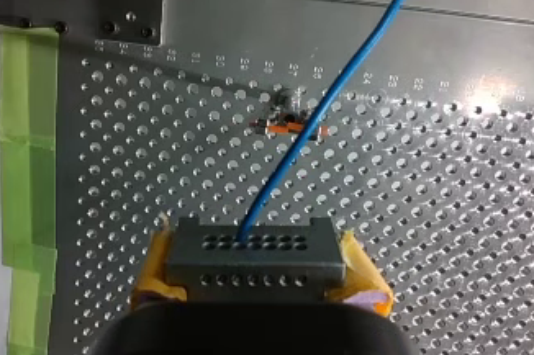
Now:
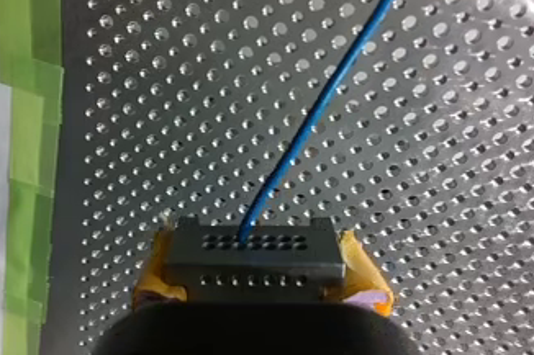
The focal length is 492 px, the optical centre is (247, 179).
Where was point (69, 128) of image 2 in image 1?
[61, 296]
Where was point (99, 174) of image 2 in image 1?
[86, 332]
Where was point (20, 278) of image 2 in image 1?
out of view
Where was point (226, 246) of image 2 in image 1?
on the gripper
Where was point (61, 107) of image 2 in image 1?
[54, 280]
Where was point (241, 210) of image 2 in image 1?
hidden
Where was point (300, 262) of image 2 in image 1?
on the gripper
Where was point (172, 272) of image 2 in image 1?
on the gripper
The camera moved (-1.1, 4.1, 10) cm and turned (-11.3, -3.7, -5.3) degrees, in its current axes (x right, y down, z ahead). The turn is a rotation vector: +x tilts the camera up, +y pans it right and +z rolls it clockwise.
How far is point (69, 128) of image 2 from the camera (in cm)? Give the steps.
Same point in image 1: (61, 296)
Lens distortion: small
Without the rotation = (61, 296) rotated by (11.3, 3.7, 5.3) degrees = (95, 180)
Parallax in y = 180 - 128 = 52 px
Pixels from centre = 180 - 179 = 1 px
Depth = (focal length * move down - pixels from centre * move ahead) / parallax = (492 * 4.1 - 1 * 10) / 52 = (2017.2 - 10) / 52 = 2007.2 / 52 = 38.6 cm
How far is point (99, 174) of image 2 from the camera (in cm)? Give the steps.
Same point in image 1: (86, 332)
Lens distortion: small
Without the rotation = (86, 332) rotated by (11.3, 3.7, 5.3) degrees = (117, 216)
Parallax in y = 216 - 174 = 42 px
Pixels from centre = 216 - 179 = 37 px
Depth = (focal length * move down - pixels from centre * move ahead) / parallax = (492 * 4.1 - 37 * 10) / 42 = (2017.2 - 370) / 42 = 1647.2 / 42 = 39.2 cm
